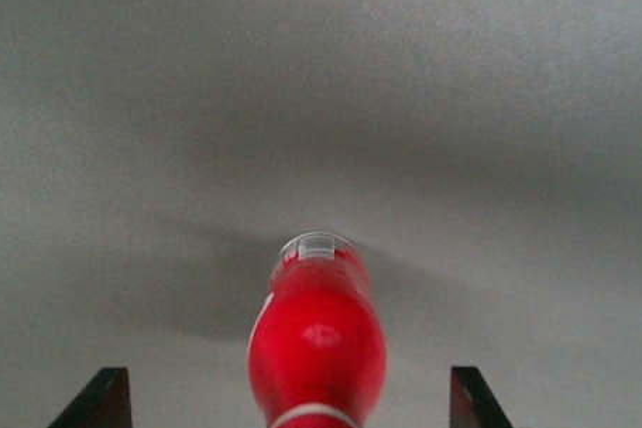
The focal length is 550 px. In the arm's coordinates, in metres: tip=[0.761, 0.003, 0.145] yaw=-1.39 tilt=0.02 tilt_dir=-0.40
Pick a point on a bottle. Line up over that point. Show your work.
Bottle: at (316, 343)
Where the gripper would land: (285, 362)
Error right in the image ≈ 0.010 m
Error up in the image ≈ 0.003 m
Image right, in the arm's axes = (cos(yaw), sin(yaw)) = (cos(-1.39), sin(-1.39)) = (0.180, -0.984)
Image up, in the arm's axes = (-sin(yaw), cos(yaw)) = (0.984, 0.180)
Move = error right × image right + error up × image up = 0.010 × (0.180, -0.984) + 0.003 × (0.984, 0.180) = (0.005, -0.009) m
Goal = tip + move = (0.761, 0.003) + (0.005, -0.009) = (0.766, -0.006) m
Distance to move = √(0.005² + (-0.009)²) = 0.010 m
Lined up to begin with (within 0.02 m)? 0.010 < 0.02, so yes
